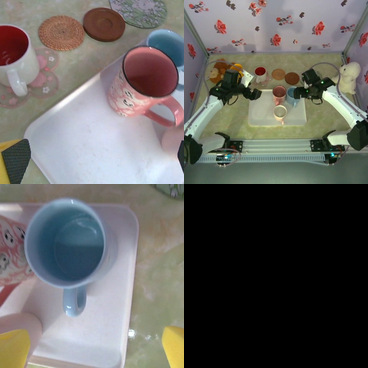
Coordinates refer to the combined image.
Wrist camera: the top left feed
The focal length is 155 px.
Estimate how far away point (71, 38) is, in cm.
36.5
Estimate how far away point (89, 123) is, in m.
0.295
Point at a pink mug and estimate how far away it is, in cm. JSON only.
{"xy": [141, 85], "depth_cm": 31.2}
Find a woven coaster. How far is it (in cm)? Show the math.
Position in the image: (61, 32)
Edges: (38, 33), (84, 33)
Size in the image = 84 - 38 = 46 px
True size ≈ 10.8 cm
Depth = focal length × true size / size in the image = 155 × 10.8 / 46 = 36.4 cm
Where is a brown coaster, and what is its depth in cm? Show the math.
Position in the image: (103, 23)
Edges: (83, 24), (125, 24)
Size in the image = 125 - 83 = 42 px
True size ≈ 11.0 cm
Depth = focal length × true size / size in the image = 155 × 11.0 / 42 = 40.6 cm
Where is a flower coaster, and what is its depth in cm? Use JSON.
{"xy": [45, 80], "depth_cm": 31.7}
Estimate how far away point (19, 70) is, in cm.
24.8
